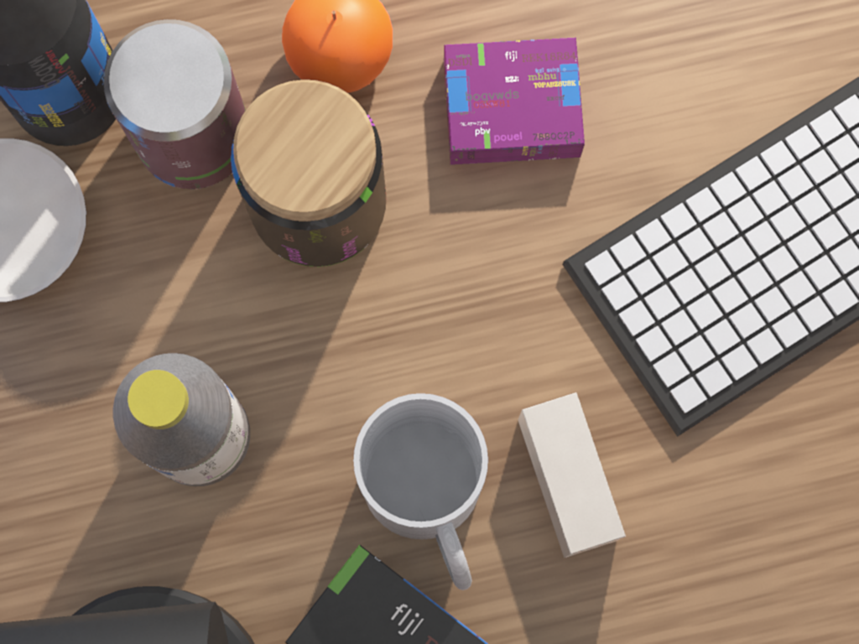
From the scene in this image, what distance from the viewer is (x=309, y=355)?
1.005 m

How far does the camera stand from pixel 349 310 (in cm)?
101.0

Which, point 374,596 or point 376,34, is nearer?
point 374,596

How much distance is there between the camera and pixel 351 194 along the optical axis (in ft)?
2.959

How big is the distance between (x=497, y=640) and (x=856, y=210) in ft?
1.145

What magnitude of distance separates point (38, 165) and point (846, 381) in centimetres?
52.7

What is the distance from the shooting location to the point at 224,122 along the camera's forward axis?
3.092 feet

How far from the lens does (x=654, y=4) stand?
1.050 metres

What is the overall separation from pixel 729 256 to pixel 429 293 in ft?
0.621

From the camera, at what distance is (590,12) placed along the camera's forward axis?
1049 mm

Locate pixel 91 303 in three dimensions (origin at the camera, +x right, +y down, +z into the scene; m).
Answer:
(-0.214, -0.012, 1.011)

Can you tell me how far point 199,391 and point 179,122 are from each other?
6.35 inches

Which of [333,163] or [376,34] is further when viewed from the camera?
[376,34]

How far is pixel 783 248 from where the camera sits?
1001mm

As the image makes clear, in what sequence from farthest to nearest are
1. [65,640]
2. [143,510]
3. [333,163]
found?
[143,510] > [333,163] > [65,640]

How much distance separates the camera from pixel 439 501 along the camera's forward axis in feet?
3.226

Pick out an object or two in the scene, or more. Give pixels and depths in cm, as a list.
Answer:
- box (513, 101): 100.6 cm
- mug (423, 471): 98.7 cm

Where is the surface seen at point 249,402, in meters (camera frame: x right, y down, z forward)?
(-0.112, 0.050, 0.999)
